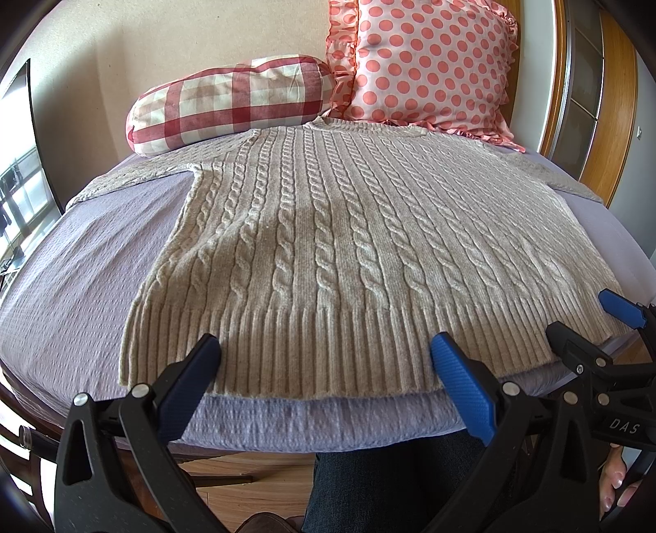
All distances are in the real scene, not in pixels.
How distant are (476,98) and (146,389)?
67.6 cm

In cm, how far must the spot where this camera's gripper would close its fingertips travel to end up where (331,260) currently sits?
4.5

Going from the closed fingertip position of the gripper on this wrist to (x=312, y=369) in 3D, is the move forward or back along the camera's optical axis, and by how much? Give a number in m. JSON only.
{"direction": "back", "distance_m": 0.026}

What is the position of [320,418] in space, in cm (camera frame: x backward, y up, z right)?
(-9.3, -6.4, -0.3)

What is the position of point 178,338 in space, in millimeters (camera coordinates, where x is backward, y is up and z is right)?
(-110, -36, -76)

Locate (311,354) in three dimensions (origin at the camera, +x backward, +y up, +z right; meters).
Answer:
(-0.109, -0.039, -0.007)

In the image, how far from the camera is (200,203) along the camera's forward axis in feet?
0.672

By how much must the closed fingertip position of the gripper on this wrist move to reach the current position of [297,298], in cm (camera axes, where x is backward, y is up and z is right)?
(-0.1, 1.9, -1.5)

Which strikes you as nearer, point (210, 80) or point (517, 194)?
point (517, 194)

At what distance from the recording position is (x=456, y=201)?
21.3 centimetres

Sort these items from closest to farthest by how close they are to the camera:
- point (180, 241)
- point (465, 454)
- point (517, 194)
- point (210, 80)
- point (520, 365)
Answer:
point (520, 365)
point (180, 241)
point (465, 454)
point (517, 194)
point (210, 80)

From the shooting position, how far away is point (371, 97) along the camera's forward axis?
399mm

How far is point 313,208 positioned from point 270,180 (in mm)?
83

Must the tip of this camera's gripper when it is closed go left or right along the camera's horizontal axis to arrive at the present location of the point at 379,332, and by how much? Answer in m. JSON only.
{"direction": "right", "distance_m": 0.026}

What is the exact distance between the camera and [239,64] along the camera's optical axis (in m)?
0.371

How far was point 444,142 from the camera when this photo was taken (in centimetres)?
37.0

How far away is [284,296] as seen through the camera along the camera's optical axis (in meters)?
0.133

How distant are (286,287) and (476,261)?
0.415 feet

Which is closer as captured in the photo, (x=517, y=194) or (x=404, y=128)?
(x=517, y=194)

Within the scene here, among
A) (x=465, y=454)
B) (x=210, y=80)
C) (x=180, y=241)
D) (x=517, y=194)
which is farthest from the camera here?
(x=210, y=80)

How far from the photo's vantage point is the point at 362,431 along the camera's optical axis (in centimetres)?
8.9

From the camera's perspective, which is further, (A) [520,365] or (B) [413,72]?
(B) [413,72]

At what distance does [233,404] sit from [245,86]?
0.472m

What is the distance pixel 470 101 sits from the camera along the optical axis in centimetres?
40.6

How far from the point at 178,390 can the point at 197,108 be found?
46.2 cm

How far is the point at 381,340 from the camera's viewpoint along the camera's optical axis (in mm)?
115
